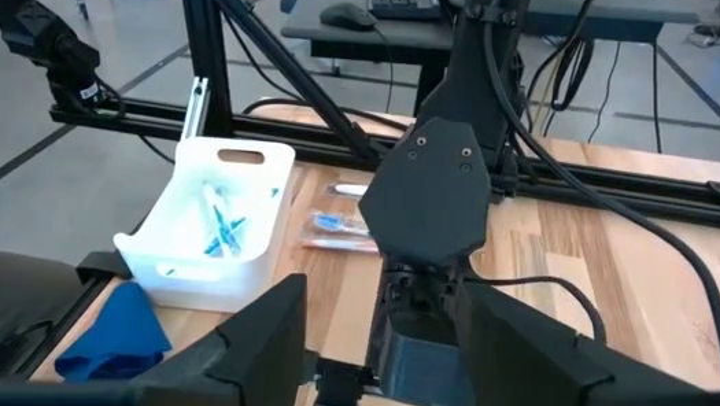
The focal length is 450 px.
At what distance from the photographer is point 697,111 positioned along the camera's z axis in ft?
9.409

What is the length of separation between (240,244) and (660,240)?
50.3 centimetres

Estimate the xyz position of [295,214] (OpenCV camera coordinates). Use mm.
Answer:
(-80, 15, 547)

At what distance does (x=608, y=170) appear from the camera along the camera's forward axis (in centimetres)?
64.7

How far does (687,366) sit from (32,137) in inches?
103.63

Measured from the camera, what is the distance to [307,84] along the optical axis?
0.575m

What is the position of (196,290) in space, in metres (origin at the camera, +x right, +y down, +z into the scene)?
(-0.151, 0.080, 0.401)

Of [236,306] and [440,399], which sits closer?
[440,399]

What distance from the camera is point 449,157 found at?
0.228 m

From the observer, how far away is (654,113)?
109.35 inches

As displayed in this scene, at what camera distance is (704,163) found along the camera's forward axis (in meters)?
0.701

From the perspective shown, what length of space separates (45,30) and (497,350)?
2.340 feet

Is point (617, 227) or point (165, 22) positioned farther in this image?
point (165, 22)

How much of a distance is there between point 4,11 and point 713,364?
90.0 cm

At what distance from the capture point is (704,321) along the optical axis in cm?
46.0

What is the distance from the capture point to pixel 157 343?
35.3 centimetres

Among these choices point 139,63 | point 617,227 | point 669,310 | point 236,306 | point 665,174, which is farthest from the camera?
point 139,63

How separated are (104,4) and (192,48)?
13.398ft

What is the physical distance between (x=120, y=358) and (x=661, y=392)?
1.226ft

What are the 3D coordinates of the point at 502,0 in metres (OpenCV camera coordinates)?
(0.089, -0.127, 0.286)

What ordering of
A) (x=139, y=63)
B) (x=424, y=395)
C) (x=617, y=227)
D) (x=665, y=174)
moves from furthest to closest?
(x=139, y=63) > (x=665, y=174) > (x=617, y=227) > (x=424, y=395)

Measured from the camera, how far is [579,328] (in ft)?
1.451

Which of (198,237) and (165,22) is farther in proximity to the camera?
(165,22)
